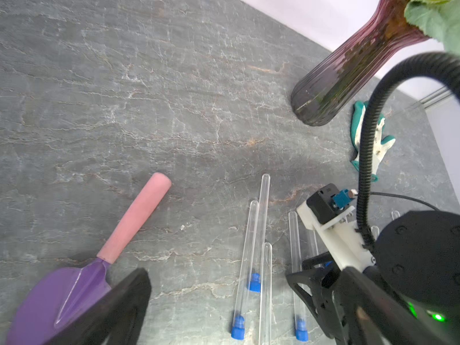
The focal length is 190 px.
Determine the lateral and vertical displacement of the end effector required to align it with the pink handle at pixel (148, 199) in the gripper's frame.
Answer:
left by 105 mm, then down by 41 mm
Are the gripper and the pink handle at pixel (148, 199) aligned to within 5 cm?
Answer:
no
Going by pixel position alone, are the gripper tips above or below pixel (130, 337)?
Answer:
above
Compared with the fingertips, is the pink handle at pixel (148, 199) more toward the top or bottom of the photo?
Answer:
top
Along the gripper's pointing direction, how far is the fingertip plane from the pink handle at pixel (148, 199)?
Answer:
about 123 mm
